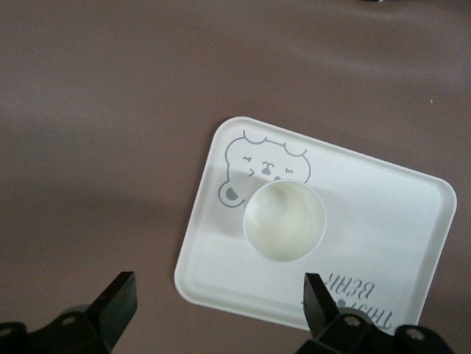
Input: Where would the tray at pixel column 390, row 212 land, bottom or top, once the image is given a quarter-turn clockwise?
Output: Bottom.
Input: Placing ten identical items end to end, which would make the shorter row: ten of the tray at pixel column 390, row 212 or the white cup at pixel column 283, row 221?
Output: The white cup.
